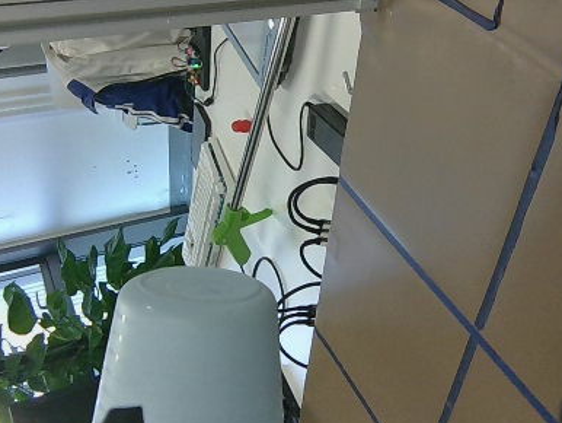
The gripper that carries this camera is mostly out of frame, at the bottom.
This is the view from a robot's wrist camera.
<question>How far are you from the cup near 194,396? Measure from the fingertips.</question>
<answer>7.2 centimetres</answer>
